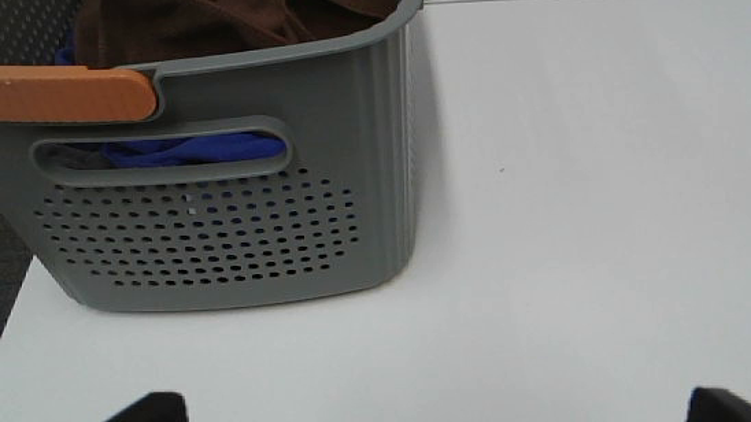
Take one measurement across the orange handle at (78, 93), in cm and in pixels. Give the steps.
Real size: about 2.4 cm
Edges: (78, 66), (78, 122)
Size in pixels = 122 - 66 = 56 px
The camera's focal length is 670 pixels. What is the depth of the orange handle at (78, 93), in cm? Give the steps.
Distance from the camera = focal length * real size / size in pixels = 670 * 2.4 / 56 = 28.7 cm
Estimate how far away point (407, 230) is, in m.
0.435
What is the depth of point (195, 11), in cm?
42.8
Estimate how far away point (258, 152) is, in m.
0.338
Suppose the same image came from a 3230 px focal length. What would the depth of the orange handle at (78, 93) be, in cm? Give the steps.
Distance from the camera = focal length * real size / size in pixels = 3230 * 2.4 / 56 = 138.4 cm
